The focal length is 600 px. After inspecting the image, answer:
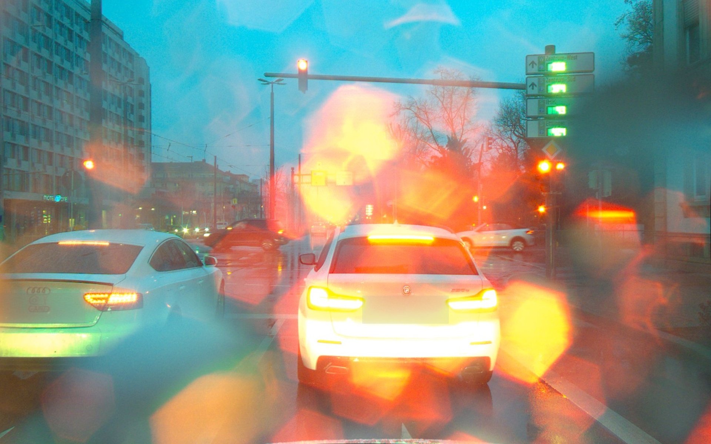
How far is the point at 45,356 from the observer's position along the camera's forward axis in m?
4.88

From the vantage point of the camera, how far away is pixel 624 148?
15919 mm

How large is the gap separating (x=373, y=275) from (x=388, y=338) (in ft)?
1.62

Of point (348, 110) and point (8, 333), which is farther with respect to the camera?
point (348, 110)

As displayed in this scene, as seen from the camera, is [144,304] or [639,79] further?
[639,79]

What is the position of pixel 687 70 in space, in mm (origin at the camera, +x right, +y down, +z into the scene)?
(9191, -3977, 16870)

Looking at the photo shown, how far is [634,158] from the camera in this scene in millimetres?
15842

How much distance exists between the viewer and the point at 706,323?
26.0ft

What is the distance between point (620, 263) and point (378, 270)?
13.0 meters

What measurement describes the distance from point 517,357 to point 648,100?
43.1 feet

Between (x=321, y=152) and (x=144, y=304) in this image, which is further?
(x=321, y=152)

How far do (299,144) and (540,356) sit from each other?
215 ft

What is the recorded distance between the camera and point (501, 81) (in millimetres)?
16425

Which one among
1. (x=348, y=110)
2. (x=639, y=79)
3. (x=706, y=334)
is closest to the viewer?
(x=706, y=334)

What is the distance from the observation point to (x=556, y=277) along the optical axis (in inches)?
194

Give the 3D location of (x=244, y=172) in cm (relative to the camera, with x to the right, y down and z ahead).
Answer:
(-951, -355, 4863)

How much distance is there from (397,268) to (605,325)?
5.82 m

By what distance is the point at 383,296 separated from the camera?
15.9ft

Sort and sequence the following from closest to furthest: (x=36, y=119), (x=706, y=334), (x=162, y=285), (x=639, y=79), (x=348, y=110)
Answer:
(x=162, y=285) → (x=706, y=334) → (x=639, y=79) → (x=348, y=110) → (x=36, y=119)

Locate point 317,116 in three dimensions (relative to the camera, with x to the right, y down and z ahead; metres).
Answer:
(-5.07, -11.17, 68.56)

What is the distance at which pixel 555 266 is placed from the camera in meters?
4.69

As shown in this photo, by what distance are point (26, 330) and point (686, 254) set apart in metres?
17.1

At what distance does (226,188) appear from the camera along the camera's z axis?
158 ft
